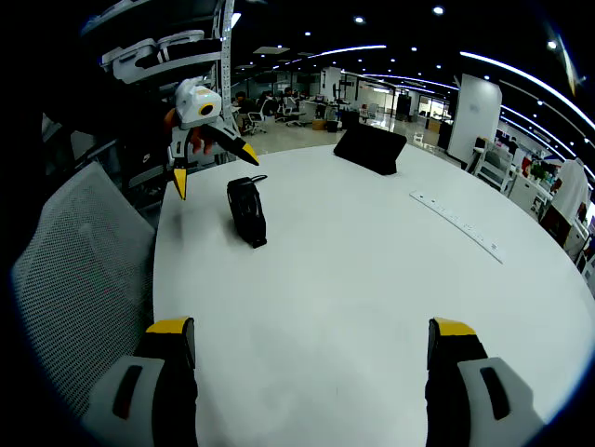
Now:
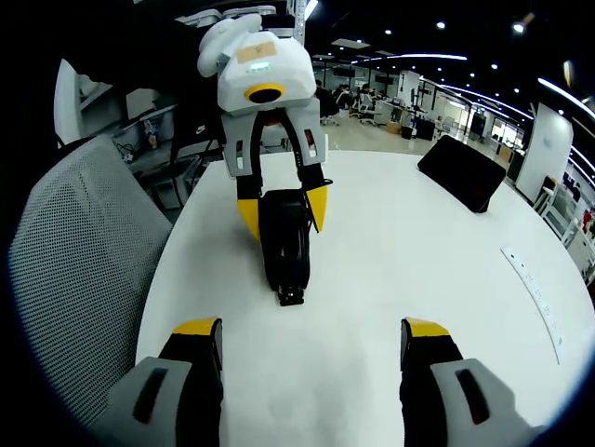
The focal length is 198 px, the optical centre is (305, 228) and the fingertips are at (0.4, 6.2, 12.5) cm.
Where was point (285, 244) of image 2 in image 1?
[250, 204]
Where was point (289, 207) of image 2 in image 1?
[245, 184]
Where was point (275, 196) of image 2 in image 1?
[234, 182]
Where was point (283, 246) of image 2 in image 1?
[248, 205]
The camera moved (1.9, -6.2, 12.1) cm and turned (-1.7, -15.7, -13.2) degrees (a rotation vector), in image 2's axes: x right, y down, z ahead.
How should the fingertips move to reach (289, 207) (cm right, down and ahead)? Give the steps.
Same point in image 1: (245, 184)
Lens distortion: too large to triangulate
Depth by eye ≈ 17.1 cm
Right of the camera = (x - centre x) * depth / focal length = (289 - 305) * 17.1 / 198 = -1.4 cm
Down from the camera = (y - centre y) * depth / focal length = (207 - 228) * 17.1 / 198 = -1.8 cm
Offset = (right, down, depth) - fingertips = (-1.4, -1.8, 17.1) - (0.4, 6.2, 12.5) = (-1.8, -8.0, 4.6) cm
Between the fingers? no
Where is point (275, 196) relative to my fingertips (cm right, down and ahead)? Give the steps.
Same point in image 1: (234, 182)
Lens distortion: too large to triangulate
Depth by eye ≈ 18.4 cm
Right of the camera = (x - centre x) * depth / focal length = (275 - 305) * 18.4 / 198 = -2.8 cm
Down from the camera = (y - centre y) * depth / focal length = (196 - 228) * 18.4 / 198 = -3.0 cm
Offset = (right, down, depth) - fingertips = (-2.8, -3.0, 18.4) - (0.4, 6.2, 12.5) = (-3.2, -9.2, 5.9) cm
Between the fingers? no
